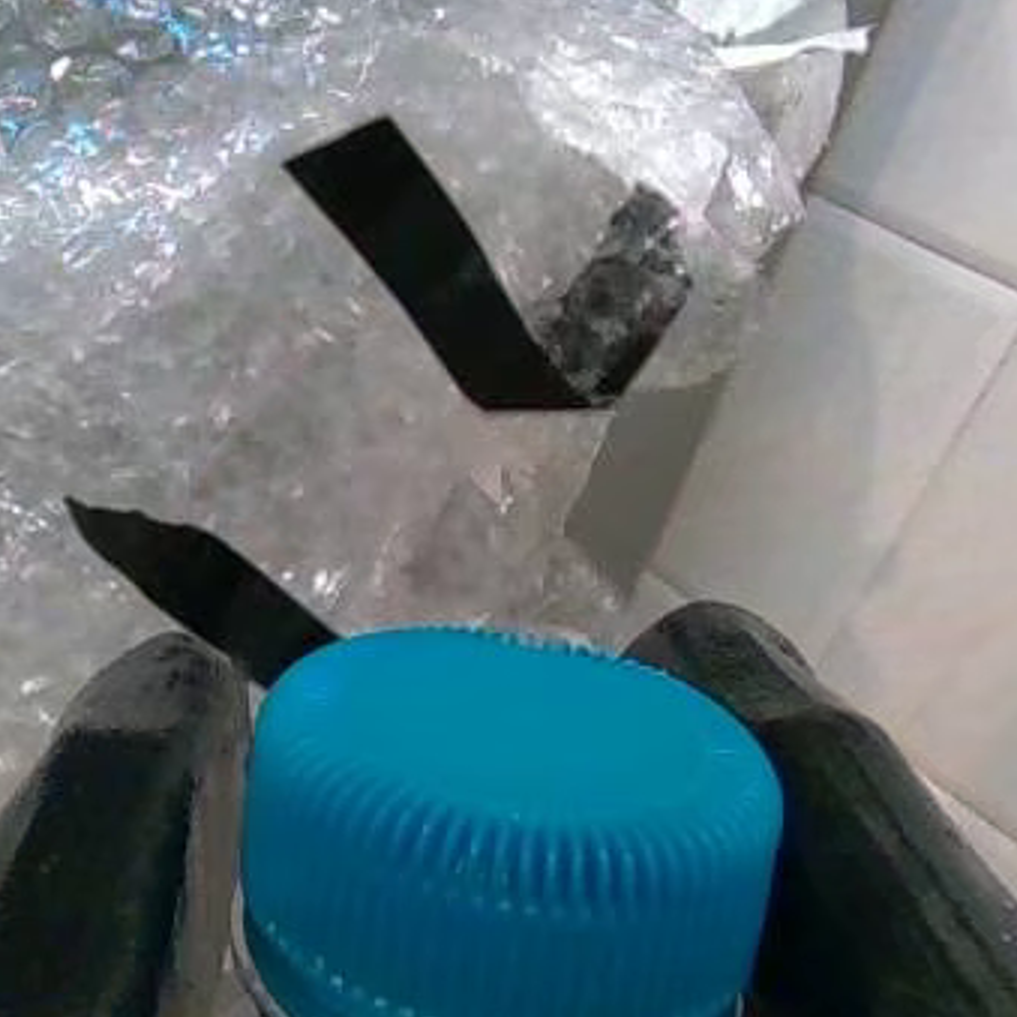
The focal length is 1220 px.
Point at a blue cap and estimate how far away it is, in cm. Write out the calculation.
Location: (514, 835)
Endpoints: (244, 835), (759, 920)
Apparent size = √((759 − 244)² + (920 − 835)²) = 522 px
Actual size ≈ 2.9 cm
Distance from the camera = focal length × actual size / apparent size = 1220 × 2.9 / 522 = 6.8 cm
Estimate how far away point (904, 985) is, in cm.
6.0
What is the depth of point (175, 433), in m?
0.174
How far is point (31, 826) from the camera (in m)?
0.068
